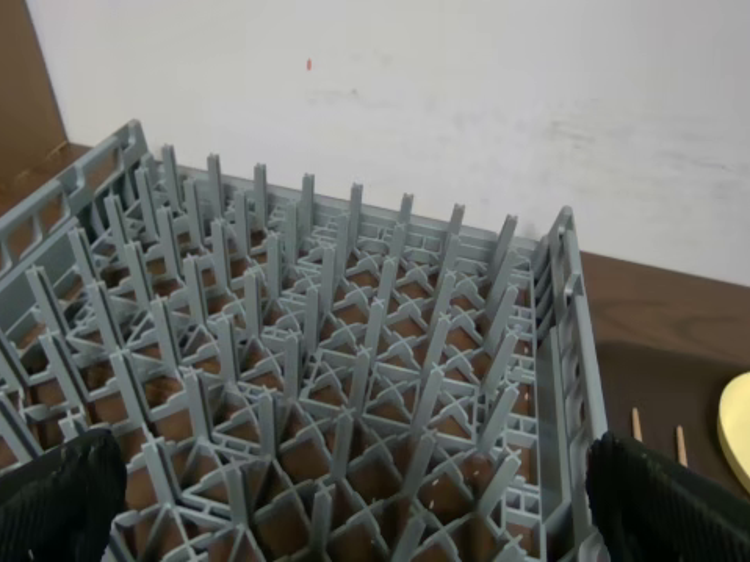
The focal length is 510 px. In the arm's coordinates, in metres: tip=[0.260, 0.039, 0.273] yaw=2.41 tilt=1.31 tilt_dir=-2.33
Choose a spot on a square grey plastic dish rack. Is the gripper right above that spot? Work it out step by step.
Square grey plastic dish rack: pixel (313, 343)
Spot straight below the gripper: below the picture
Error right in the picture ≈ -0.006 m
Error up in the picture ≈ 0.257 m
Picture right, in the arm's axes = (cos(yaw), sin(yaw)) = (cos(2.41), sin(2.41)) = (-0.744, 0.668)
Picture up, in the arm's axes = (-sin(yaw), cos(yaw)) = (-0.668, -0.744)
Move = error right × picture right + error up × picture up = -0.006 × (-0.744, 0.668) + 0.257 × (-0.668, -0.744) = (-0.167, -0.195) m
Target = tip + move = (0.260, 0.039) + (-0.167, -0.195) = (0.093, -0.156) m
Length of the move = √((-0.167)² + (-0.195)²) = 0.257 m
Lined up (within 0.02 m)? 0.257 ≥ 0.02, so no
